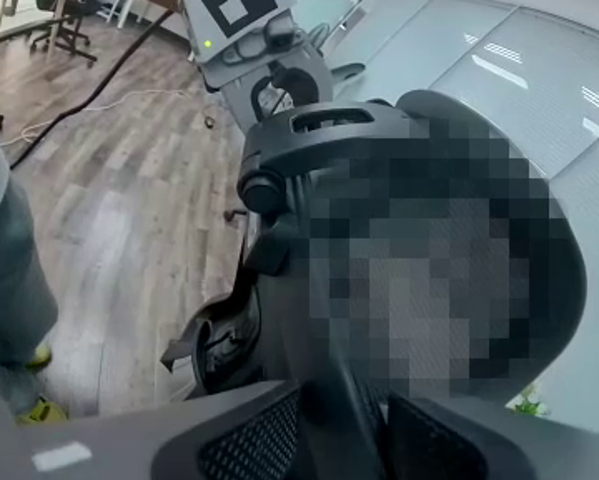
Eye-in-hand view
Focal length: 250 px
Question: Tell me if the spot at pixel (215, 119) is nearer to the camera than 3 feet. Write 1 for yes and 0 for no.
Answer: 0

Question: How much farther away does the spot at pixel (227, 209) sit than the spot at pixel (132, 195)?
Answer: Roughly 1.3 feet

Question: Distance from camera to the spot at pixel (222, 264): does it exceed 3 feet? Write 1 for yes and 0 for no.
Answer: 1

Question: the camera and the spot at pixel (475, 55) less than 3 feet apart? Write 1 for yes and 0 for no.
Answer: 0

Question: Between the spot at pixel (220, 170) and the spot at pixel (563, 185), what's closest to the camera?
Answer: The spot at pixel (563, 185)

Question: Taking depth into account, what's the distance between the spot at pixel (227, 209) and the spot at pixel (132, 195)?
Answer: Roughly 1.9 feet

Question: What's the distance between the spot at pixel (220, 170) and the spot at pixel (222, 264)?
Answer: Roughly 2.9 feet

